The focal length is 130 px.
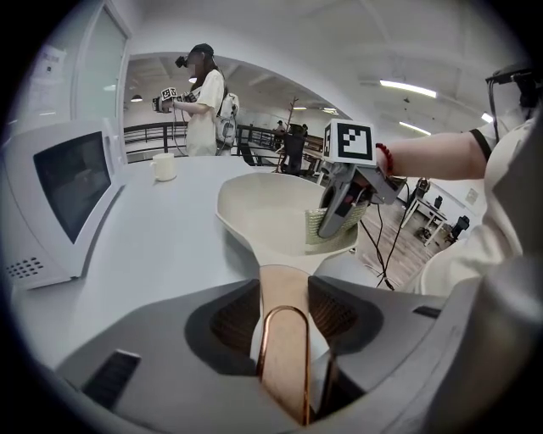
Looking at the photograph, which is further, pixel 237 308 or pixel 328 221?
pixel 328 221

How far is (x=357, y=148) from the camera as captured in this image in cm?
14.5

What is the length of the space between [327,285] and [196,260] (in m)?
0.219

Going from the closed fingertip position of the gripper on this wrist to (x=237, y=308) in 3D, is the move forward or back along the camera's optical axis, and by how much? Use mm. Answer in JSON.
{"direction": "back", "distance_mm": 41}

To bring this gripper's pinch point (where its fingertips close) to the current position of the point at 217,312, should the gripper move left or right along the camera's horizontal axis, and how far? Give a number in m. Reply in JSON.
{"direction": "left", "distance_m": 0.040}

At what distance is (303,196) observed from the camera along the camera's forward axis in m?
0.373

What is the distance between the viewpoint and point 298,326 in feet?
0.271

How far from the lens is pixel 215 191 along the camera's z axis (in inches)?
15.57

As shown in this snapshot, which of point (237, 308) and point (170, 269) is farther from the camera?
point (170, 269)

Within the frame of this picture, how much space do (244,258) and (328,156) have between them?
0.737 ft

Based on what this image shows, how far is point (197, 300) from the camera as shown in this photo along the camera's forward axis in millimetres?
57

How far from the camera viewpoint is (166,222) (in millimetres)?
242

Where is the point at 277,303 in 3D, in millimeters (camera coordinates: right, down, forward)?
(-2, 79, 96)

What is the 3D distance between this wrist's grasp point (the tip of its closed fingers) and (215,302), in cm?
6.8

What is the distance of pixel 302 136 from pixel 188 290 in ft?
7.021

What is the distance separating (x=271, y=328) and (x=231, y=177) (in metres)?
0.534

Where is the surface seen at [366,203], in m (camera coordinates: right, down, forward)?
(0.155, -0.016, 0.202)

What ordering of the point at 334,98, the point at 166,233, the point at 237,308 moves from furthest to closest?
the point at 334,98, the point at 166,233, the point at 237,308

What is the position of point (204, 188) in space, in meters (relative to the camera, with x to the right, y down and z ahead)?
(-0.258, -0.083, 0.398)

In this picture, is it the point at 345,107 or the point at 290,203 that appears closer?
the point at 290,203

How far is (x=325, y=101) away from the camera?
8.871 ft

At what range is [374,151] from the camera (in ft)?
0.465

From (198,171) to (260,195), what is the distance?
1.197ft

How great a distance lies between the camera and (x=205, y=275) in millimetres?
182

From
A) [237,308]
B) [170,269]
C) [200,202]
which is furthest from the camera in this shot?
[200,202]

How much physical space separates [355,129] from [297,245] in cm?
24.0

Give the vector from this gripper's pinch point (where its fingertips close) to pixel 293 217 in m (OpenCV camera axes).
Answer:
(0.031, -0.040, 0.246)
